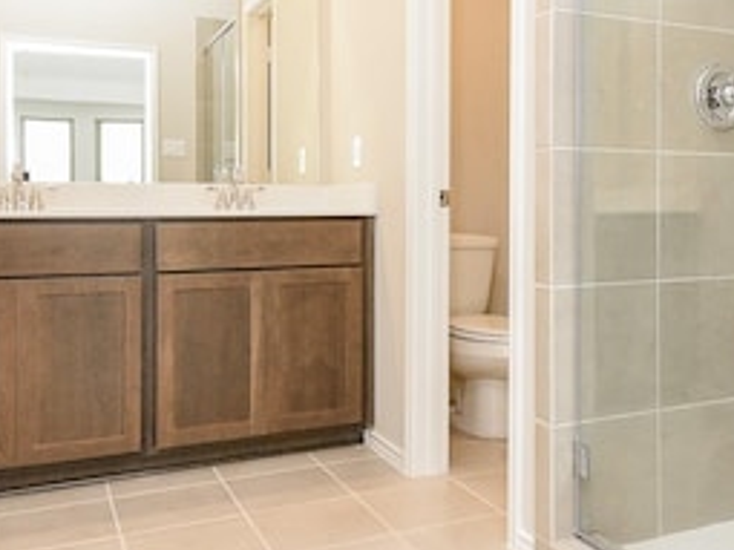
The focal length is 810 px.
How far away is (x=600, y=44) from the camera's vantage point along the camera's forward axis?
1879 millimetres

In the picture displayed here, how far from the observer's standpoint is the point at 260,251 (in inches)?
107

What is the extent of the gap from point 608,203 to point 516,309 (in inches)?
14.0

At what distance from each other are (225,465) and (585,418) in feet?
4.36

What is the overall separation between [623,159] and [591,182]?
96 millimetres

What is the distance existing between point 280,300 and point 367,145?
0.62m

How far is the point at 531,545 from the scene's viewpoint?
201 centimetres

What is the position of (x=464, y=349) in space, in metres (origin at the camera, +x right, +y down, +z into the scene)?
(0.36, 0.26, 2.89)

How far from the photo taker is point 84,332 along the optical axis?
2.57m

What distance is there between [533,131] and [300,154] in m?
1.43

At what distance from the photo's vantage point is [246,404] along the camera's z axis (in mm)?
2756

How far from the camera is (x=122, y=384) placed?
2617mm

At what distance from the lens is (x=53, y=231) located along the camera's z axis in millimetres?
2513

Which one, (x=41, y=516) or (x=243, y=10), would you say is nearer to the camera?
(x=41, y=516)

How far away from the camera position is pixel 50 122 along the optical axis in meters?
2.89

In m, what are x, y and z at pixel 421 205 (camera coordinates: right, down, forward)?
(0.18, -0.22, 2.50)

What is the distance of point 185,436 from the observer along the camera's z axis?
8.85 feet

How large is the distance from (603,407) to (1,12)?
2359 mm

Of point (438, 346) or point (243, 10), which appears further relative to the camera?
point (243, 10)

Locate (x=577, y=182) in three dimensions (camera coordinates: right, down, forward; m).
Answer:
(0.52, -0.23, 1.92)
